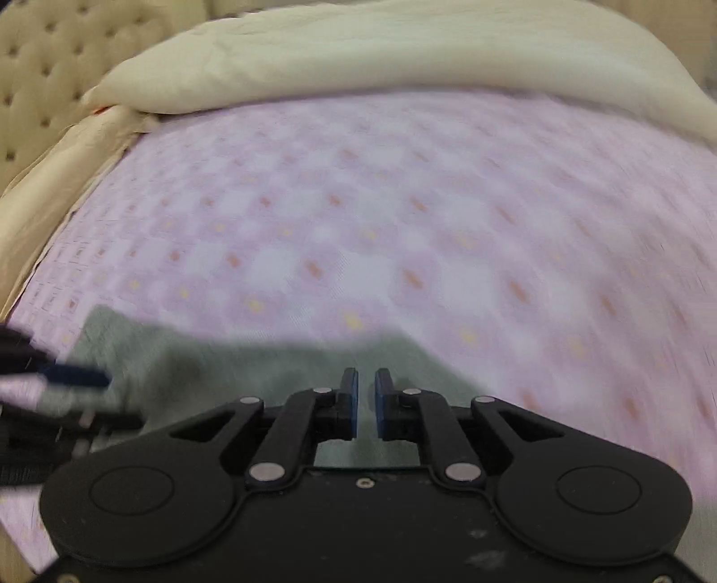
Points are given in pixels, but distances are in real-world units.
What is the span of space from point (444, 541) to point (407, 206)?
28.6 centimetres

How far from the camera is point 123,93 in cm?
55.2

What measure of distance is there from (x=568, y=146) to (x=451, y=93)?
8.33 inches

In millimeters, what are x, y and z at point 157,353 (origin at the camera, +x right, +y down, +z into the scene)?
(-161, 46, 221)

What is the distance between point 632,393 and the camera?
167 mm

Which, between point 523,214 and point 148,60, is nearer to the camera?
point 523,214

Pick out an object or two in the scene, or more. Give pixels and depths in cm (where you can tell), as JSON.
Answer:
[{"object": "pants", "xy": [224, 359], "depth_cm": 21.7}, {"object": "bed sheet", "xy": [403, 224], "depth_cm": 27.8}, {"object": "cream duvet", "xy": [359, 54], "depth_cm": 46.0}, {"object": "tufted beige headboard", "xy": [45, 58]}]

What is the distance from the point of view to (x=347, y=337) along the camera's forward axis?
8.68 inches

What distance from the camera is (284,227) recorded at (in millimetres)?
291

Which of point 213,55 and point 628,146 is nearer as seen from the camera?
point 628,146

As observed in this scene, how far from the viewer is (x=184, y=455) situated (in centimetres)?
5.5

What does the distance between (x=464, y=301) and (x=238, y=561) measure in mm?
215

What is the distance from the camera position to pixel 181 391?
20.1 centimetres

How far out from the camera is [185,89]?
21.07 inches

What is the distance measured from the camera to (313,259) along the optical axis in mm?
263

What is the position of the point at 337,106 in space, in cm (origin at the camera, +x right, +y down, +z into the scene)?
(-4.3, -29.2, 46.4)

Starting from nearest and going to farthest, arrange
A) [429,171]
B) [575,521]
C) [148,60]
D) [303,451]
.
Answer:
[575,521] → [303,451] → [429,171] → [148,60]

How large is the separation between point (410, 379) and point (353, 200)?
7.22 inches
